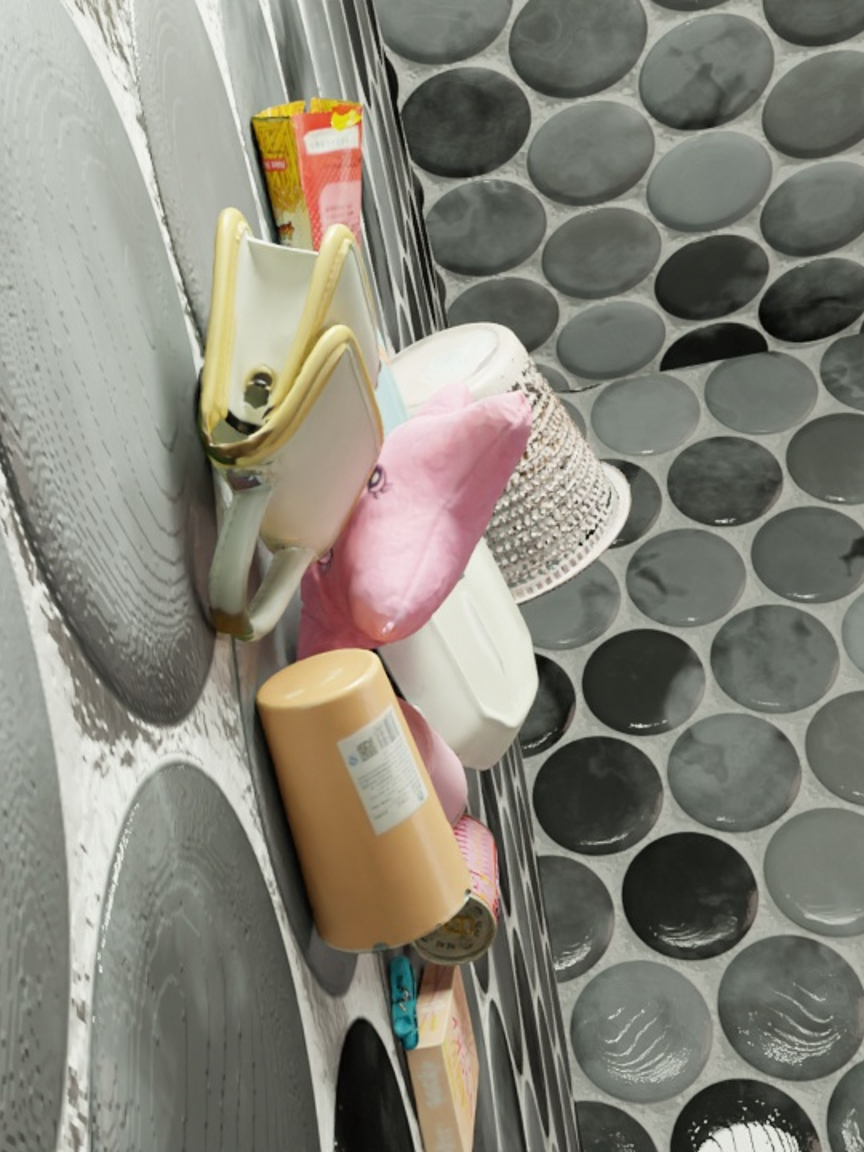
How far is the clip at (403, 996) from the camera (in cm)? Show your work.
Edges: (400, 953), (407, 1050)
Actual span ≈ 5.9 cm
Span in pixels = √((407 - 400)² + (1050 - 953)²) = 97 px
Focal length ≈ 1470 px
Distance from the camera = focal length · actual span / span in pixels = 1470 · 5.9 / 97 = 89.4 cm
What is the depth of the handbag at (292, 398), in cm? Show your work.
Edges: (240, 212), (240, 641)
Actual span ≈ 19.1 cm
Span in pixels = 641 - 212 = 429 px
Distance from the camera = focal length · actual span / span in pixels = 1470 · 19.1 / 429 = 65.4 cm
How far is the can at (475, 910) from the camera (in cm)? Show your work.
Edges: (485, 825), (435, 964)
Actual span ≈ 10.0 cm
Span in pixels = √((485 - 435)² + (964 - 825)²) = 148 px
Distance from the camera = focal length · actual span / span in pixels = 1470 · 10.0 / 148 = 99.3 cm
